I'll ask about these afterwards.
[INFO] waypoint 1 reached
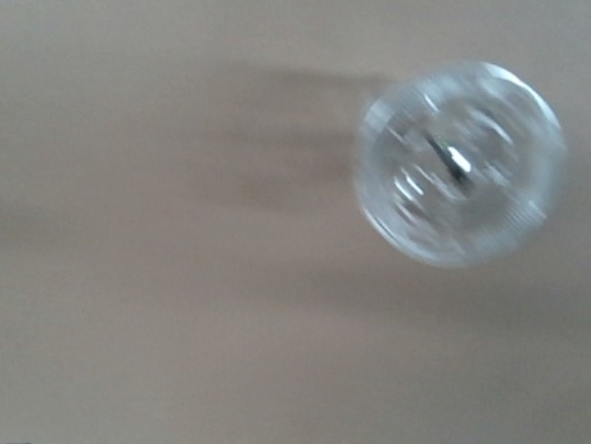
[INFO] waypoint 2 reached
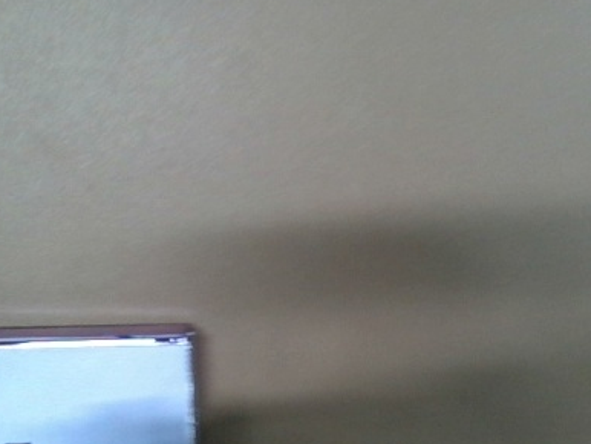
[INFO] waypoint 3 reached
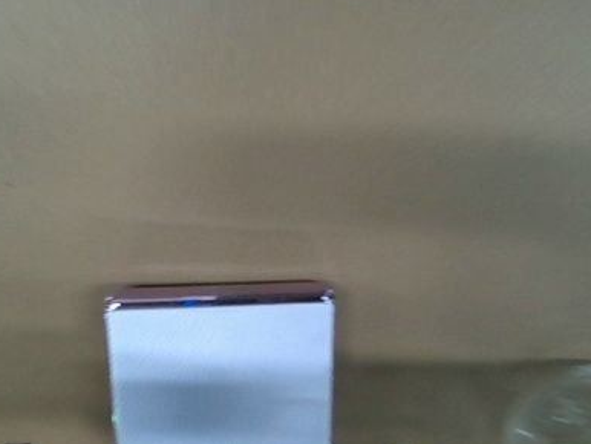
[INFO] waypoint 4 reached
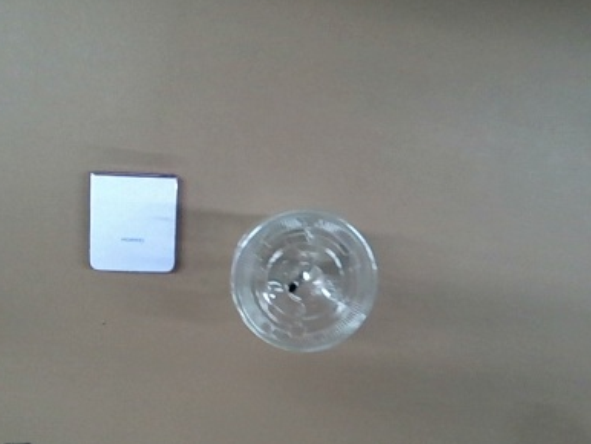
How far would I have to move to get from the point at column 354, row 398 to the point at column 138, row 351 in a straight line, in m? 0.211 meters.
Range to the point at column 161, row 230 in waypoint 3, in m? 0.205 meters.
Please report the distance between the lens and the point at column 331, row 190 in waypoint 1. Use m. 0.447 meters.
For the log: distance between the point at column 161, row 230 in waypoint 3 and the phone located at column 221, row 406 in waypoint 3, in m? 0.066 meters.
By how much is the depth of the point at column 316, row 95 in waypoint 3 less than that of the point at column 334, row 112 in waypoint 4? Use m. 0.339 meters.
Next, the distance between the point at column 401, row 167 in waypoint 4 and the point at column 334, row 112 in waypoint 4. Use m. 0.079 meters.
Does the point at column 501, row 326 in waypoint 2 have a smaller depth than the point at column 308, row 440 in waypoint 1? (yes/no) Yes.
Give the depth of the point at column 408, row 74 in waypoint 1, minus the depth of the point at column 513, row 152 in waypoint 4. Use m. -0.137 meters.
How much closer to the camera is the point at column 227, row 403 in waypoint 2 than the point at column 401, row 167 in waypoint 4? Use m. 0.347 meters.
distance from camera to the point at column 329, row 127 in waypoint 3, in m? 0.201 meters.
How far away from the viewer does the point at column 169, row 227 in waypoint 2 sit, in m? 0.196 meters.
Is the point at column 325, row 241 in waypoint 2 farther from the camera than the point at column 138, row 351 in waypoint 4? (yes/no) No.
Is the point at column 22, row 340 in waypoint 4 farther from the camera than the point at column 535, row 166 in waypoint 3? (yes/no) Yes.
